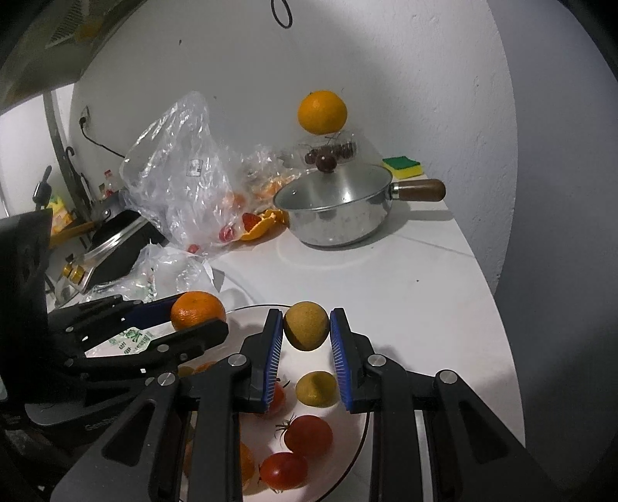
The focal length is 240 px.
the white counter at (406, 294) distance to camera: 21 centimetres
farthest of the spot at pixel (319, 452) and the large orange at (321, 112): the large orange at (321, 112)
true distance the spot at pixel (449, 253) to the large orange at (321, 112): 32 centimetres
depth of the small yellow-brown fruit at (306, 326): 11 centimetres
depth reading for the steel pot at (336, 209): 26 centimetres
